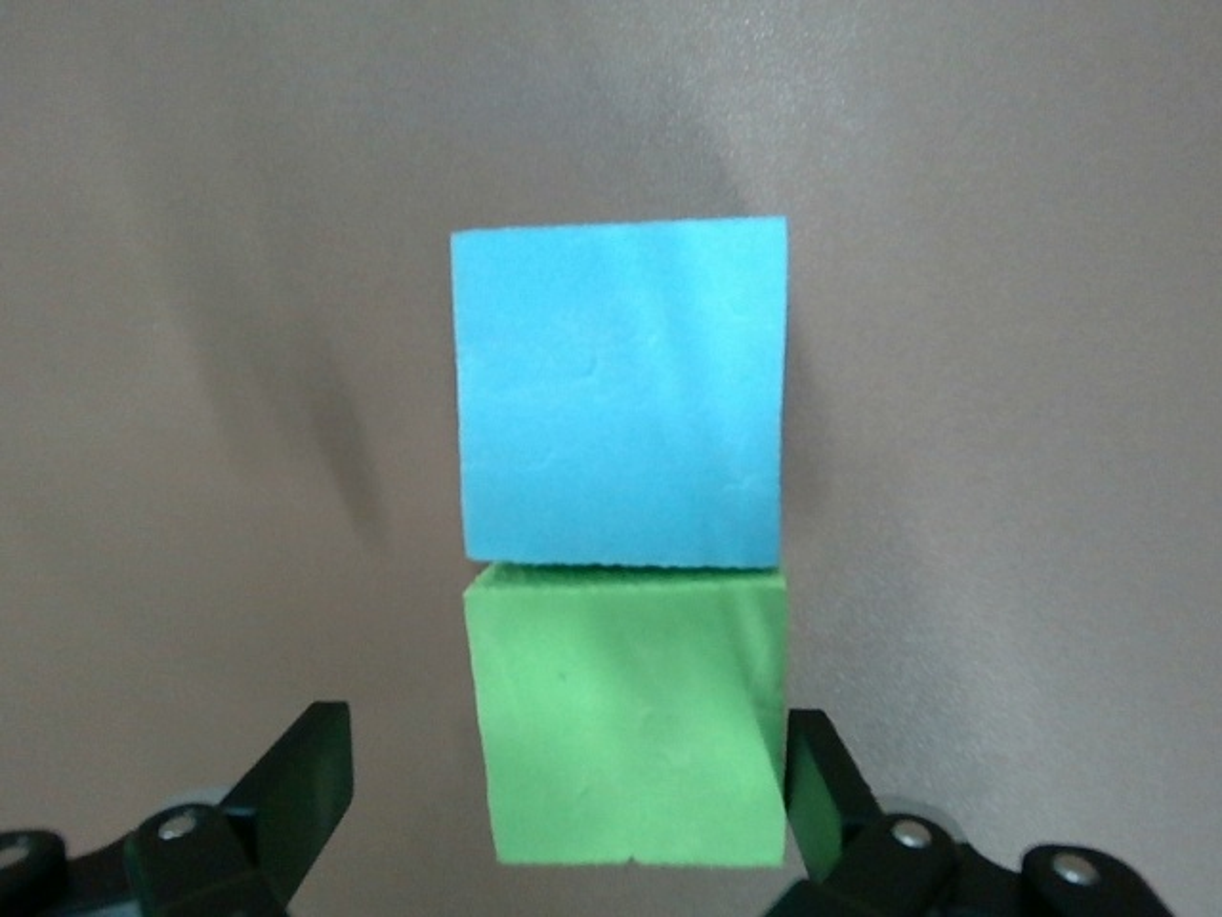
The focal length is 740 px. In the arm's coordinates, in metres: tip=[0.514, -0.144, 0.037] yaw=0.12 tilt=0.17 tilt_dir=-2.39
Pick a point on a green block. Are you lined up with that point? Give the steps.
Green block: pixel (631, 686)
Spot straight below the gripper: (570, 746)
Offset right in the picture ≈ 0.015 m
Offset up in the picture ≈ 0.024 m
Picture right, in the arm's axes = (cos(yaw), sin(yaw)) = (cos(0.12), sin(0.12)) = (0.993, 0.120)
Picture up, in the arm's axes = (-sin(yaw), cos(yaw)) = (-0.120, 0.993)
Move = offset right × picture right + offset up × picture up = 0.015 × (0.993, 0.120) + 0.024 × (-0.120, 0.993) = (0.012, 0.026) m
Goal = tip + move = (0.514, -0.144) + (0.012, 0.026) = (0.526, -0.118) m
Distance to move = √(0.012² + 0.026²) = 0.029 m
Lined up (within 0.02 m)? 0.029 ≥ 0.02, so no
